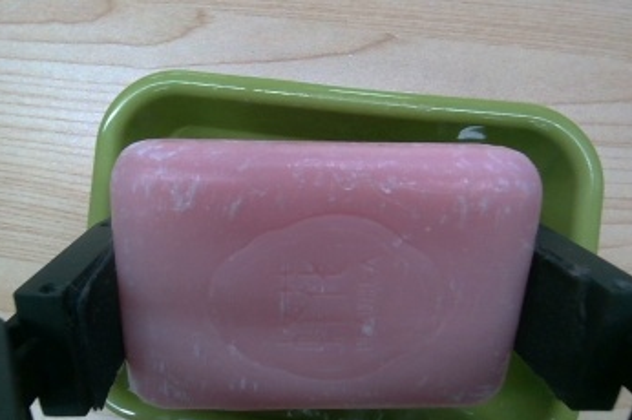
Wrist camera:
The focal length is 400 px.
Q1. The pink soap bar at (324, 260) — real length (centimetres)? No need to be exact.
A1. Around 7 cm.

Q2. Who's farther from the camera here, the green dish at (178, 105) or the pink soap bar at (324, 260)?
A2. The green dish.

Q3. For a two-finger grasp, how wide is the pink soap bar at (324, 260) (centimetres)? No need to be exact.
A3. Around 5 cm.

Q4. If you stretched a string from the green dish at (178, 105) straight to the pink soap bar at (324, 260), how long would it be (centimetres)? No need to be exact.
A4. Around 6 cm.

